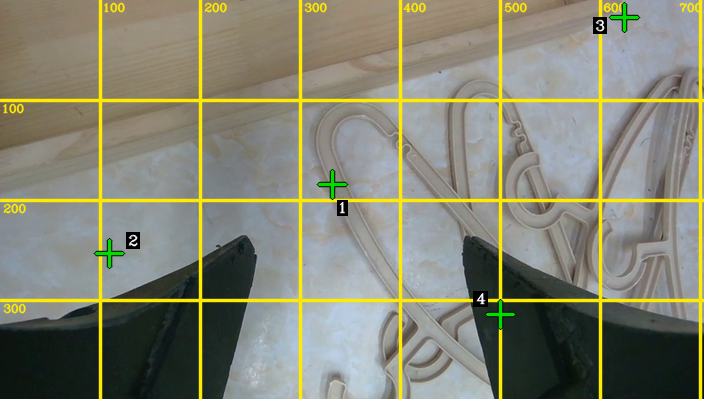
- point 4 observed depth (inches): 4.3
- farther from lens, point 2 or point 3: point 3
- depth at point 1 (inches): 12.9
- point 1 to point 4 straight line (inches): 9.2
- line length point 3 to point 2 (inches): 23.0
